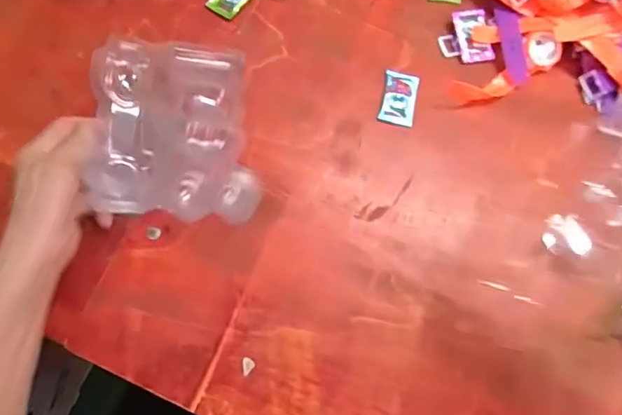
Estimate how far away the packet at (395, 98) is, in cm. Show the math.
Edge pixels: (403, 73), (393, 124)
Physical span: about 4.9 cm
Span in pixels = sqrt((403 - 393)^2 + (124 - 73)^2) = 52 px
Focal length: about 500 px
Distance = focal length * physical span / span in pixels = 500 * 4.9 / 52 = 47.1 cm
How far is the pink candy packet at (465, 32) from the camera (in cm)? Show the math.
Edge pixels: (467, 10), (479, 63)
Physical span: about 5.2 cm
Span in pixels = sqrt((479 - 467)^2 + (63 - 10)^2) = 54 px
Distance = focal length * physical span / span in pixels = 500 * 5.2 / 54 = 48.1 cm
